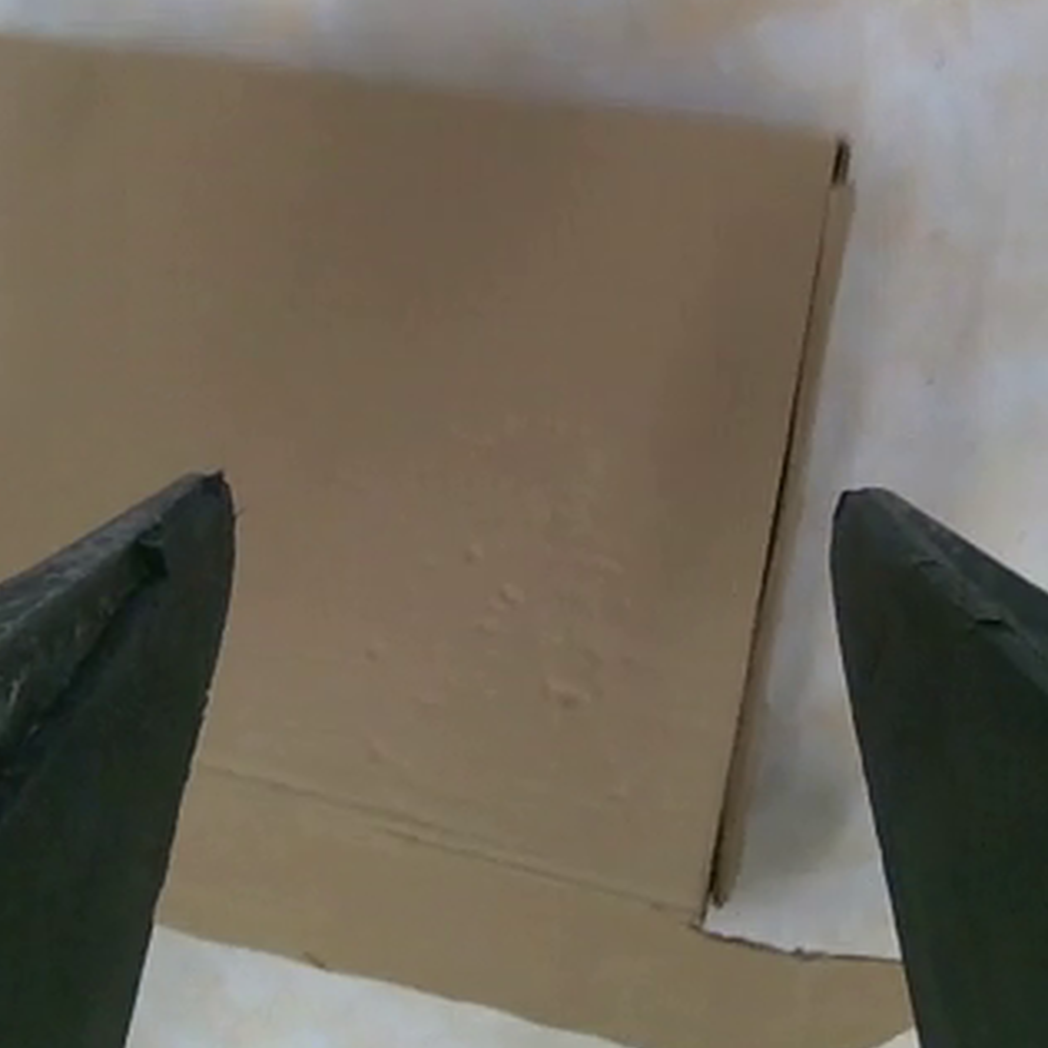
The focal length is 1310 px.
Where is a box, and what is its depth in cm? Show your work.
Location: (479, 339)
Opposite edges: (322, 963), (430, 90)
Size in the image = √((430 - 322)² + (963 - 90)²) = 880 px
True size ≈ 22.1 cm
Distance = focal length × true size / size in the image = 1310 × 22.1 / 880 = 32.9 cm
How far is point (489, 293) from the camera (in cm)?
32.4
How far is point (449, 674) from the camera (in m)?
0.311
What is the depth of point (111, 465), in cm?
33.2
